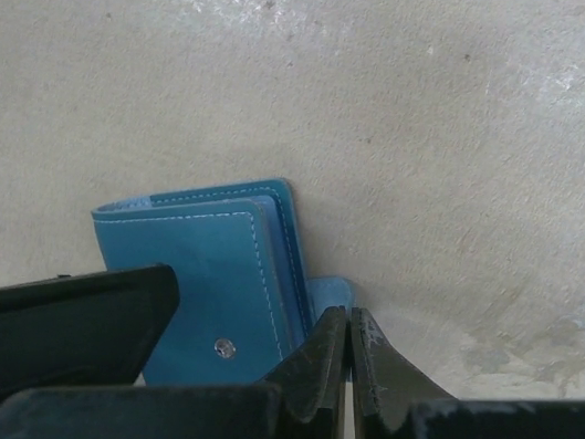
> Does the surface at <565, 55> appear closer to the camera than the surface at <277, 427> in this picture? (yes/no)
no
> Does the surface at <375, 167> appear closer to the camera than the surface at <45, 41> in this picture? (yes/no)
yes
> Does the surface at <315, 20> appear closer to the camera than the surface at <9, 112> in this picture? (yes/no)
yes
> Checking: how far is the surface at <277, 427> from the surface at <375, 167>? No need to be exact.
~141 mm
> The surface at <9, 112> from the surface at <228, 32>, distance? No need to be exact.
~100 mm
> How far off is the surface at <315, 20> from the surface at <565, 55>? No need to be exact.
~81 mm
